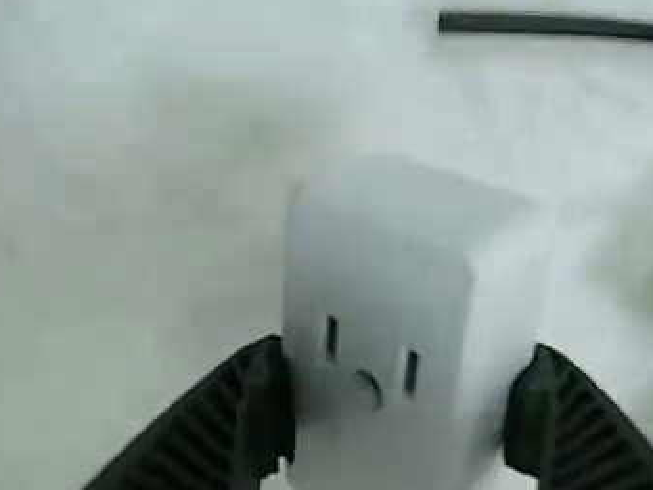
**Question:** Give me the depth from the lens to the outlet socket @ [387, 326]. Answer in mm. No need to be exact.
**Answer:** Around 116 mm

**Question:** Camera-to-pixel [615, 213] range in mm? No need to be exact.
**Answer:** Around 157 mm

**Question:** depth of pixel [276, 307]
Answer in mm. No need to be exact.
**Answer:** Around 174 mm

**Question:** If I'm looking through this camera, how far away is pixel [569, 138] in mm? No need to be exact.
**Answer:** Around 153 mm

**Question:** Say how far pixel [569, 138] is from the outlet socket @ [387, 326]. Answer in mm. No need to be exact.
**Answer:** Around 60 mm

